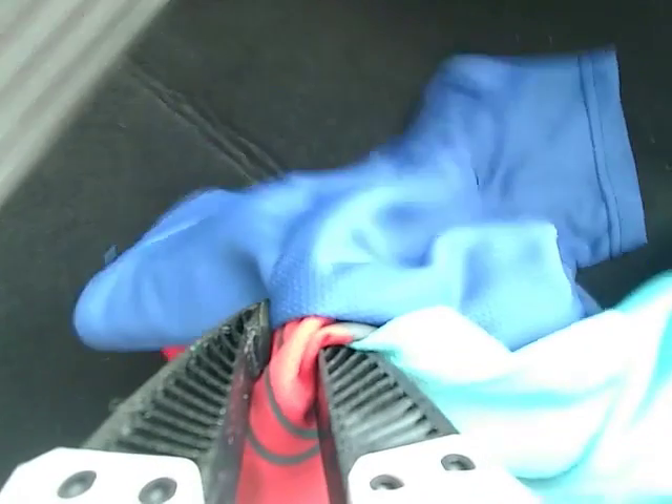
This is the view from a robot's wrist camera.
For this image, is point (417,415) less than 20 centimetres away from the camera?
yep
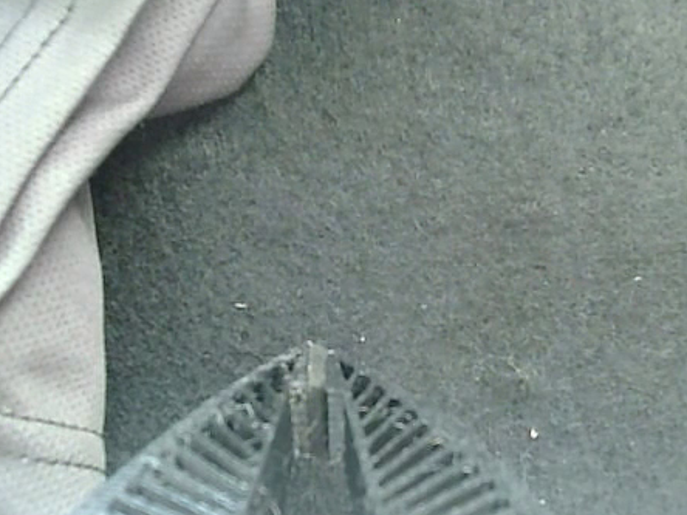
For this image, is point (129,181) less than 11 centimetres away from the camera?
nope
